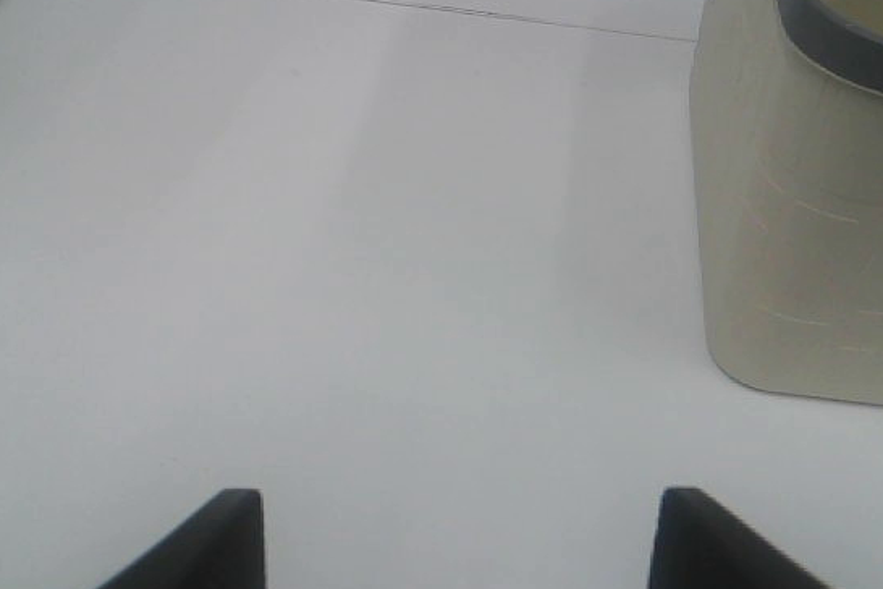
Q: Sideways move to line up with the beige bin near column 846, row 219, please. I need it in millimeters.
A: Taken left-right from the claw, the beige bin near column 846, row 219 is located 162 mm to the right.
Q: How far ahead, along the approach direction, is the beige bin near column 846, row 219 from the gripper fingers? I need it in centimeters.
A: The approach-axis offset between the TCP and the beige bin near column 846, row 219 is 22.2 cm.
